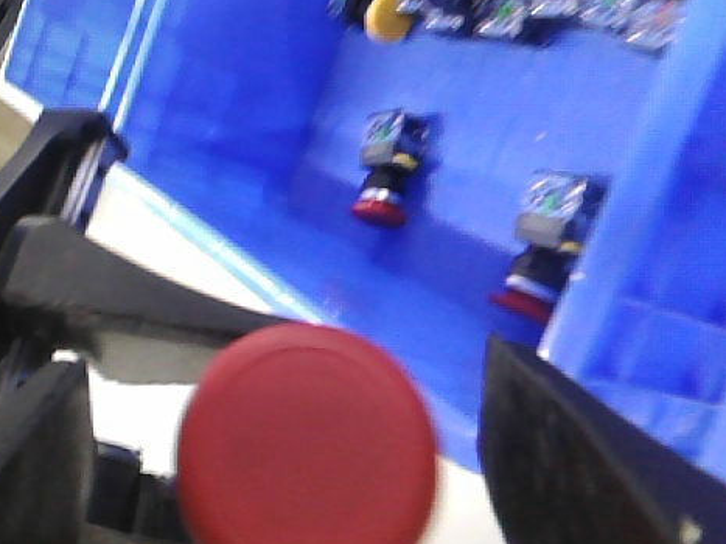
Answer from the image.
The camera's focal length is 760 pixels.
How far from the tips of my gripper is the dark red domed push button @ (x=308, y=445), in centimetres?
0.7 cm

